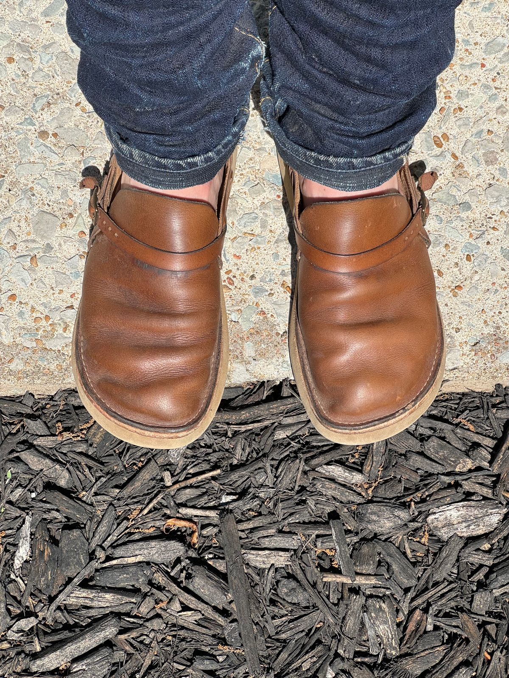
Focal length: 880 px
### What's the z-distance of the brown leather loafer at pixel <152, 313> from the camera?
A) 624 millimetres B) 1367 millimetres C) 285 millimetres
A

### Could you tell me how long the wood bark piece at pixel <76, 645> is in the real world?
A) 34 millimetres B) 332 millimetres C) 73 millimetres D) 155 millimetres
C

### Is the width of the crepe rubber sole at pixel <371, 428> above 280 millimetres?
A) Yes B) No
B

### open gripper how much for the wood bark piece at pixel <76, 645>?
15 millimetres

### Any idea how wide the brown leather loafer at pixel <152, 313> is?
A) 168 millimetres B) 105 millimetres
B

